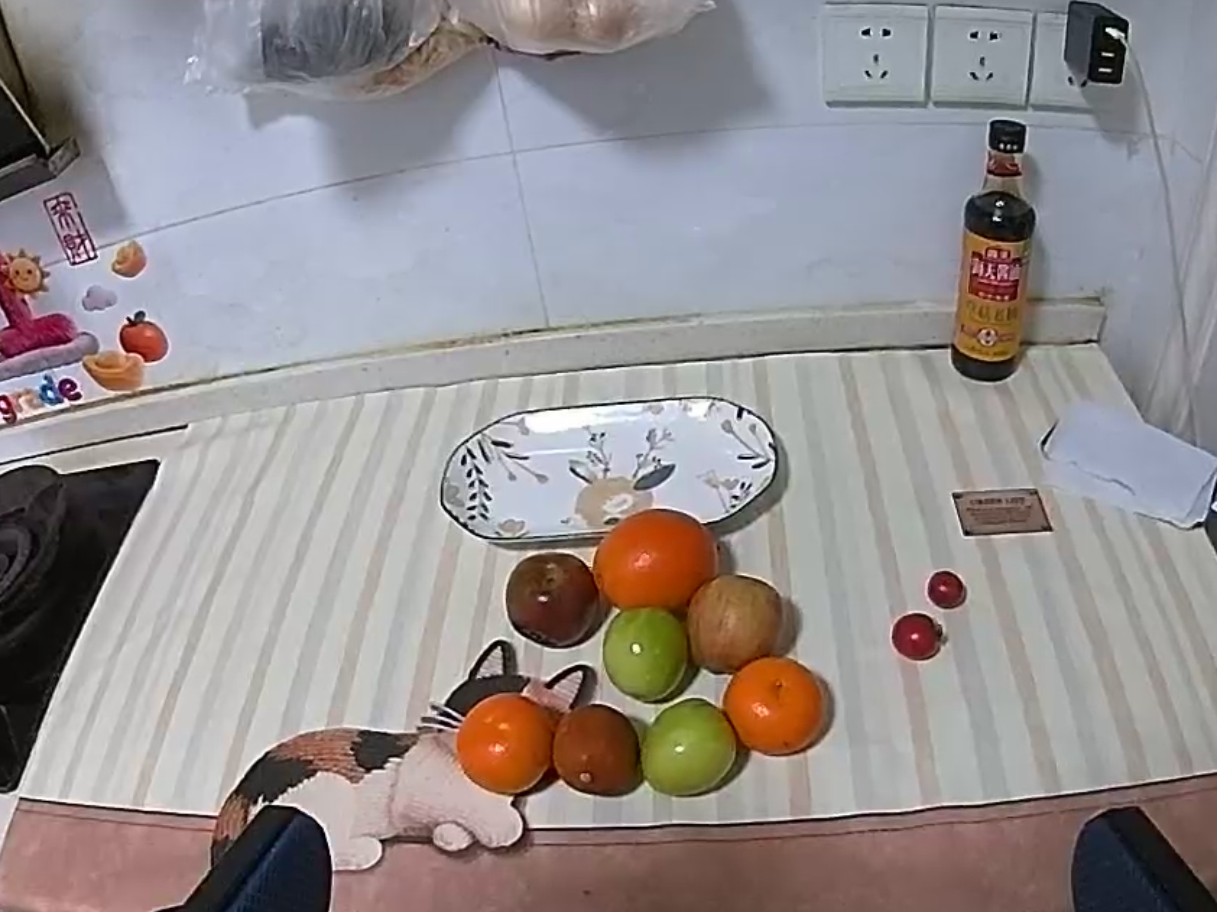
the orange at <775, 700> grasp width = 5.8 cm
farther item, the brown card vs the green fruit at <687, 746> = The brown card
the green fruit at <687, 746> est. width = 5.9 cm
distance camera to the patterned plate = 74.1 cm
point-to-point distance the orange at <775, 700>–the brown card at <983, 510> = 26.4 cm
